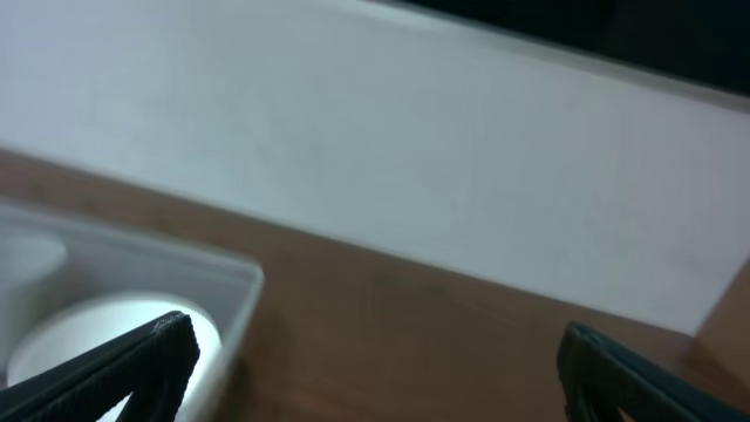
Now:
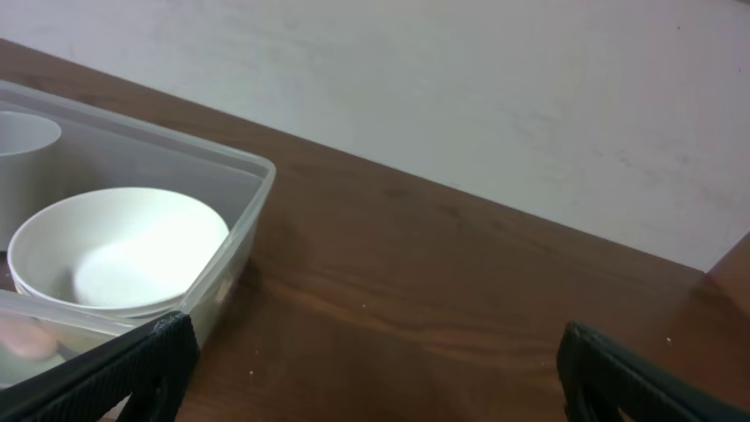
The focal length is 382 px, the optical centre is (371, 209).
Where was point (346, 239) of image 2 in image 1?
[334, 330]
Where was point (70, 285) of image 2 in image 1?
hidden
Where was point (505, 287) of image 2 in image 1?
[493, 368]
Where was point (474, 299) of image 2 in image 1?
[462, 384]
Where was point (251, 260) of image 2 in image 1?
[242, 362]
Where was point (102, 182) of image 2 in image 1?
[98, 293]
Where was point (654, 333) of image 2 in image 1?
hidden
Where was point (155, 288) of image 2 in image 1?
hidden
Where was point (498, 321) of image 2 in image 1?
[488, 406]
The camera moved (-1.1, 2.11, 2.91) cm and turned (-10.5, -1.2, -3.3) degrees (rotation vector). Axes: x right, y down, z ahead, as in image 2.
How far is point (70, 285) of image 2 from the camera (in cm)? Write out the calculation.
Match in image 1: hidden, so can't triangulate
Estimated depth ~ 23.9 cm
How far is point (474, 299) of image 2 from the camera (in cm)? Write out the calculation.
Match in image 1: (462, 384)
Lens distortion: small
Corrected for the turn = (462, 384) rotated by (10.5, 1.2, 3.3) degrees = (457, 310)
Disparity in x = 457 - 474 = -17 px
Pixels from centre = 457 - 371 = 86 px
Depth = (focal length * move right - pixels from centre * move ahead) / disparity = (382 * (-1.1) - 86 * 2.91) / (-17) = (-420.2 - 250.26) / (-17) = -670.46 / (-17) = 39.4 cm
